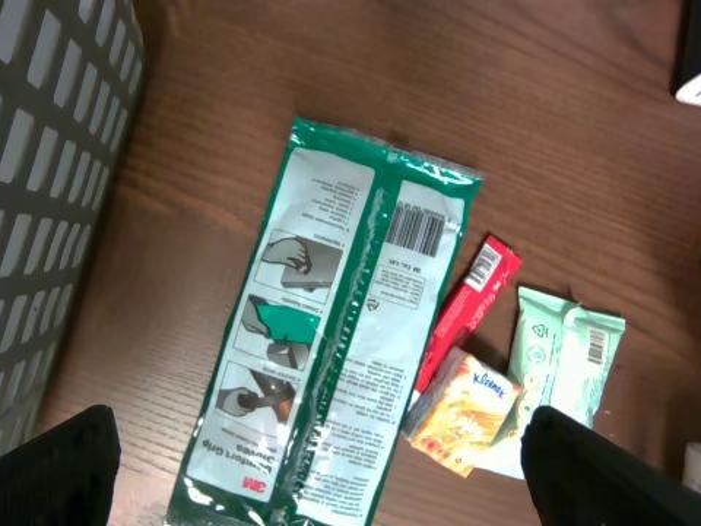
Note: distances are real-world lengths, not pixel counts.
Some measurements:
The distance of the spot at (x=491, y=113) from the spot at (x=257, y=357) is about 10 inches.
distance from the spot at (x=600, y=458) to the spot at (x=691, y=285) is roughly 15 inches
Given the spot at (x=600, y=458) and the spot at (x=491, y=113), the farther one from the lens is the spot at (x=491, y=113).
